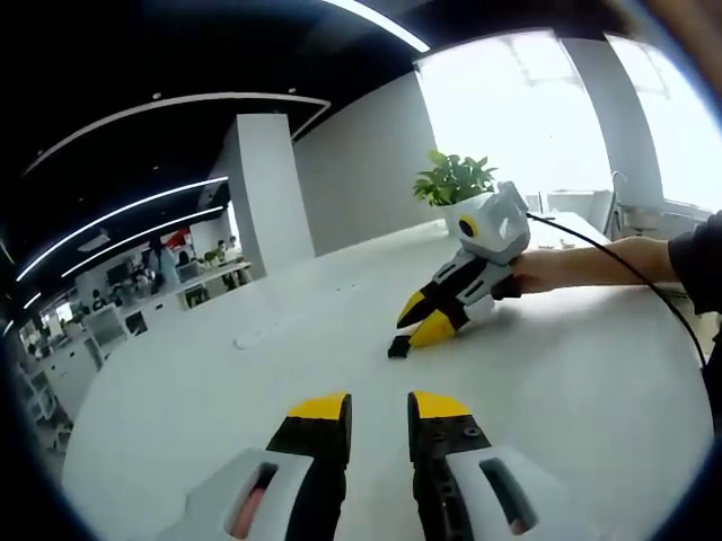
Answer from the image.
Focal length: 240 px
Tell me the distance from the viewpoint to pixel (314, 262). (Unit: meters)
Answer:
0.931 meters.
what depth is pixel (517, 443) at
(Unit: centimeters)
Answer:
10.7 centimeters.
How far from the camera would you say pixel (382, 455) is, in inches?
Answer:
5.1 inches.
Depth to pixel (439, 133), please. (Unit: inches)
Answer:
82.1 inches.
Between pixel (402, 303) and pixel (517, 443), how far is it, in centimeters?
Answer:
28.0 centimeters.
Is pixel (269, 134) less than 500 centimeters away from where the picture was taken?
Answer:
Yes.
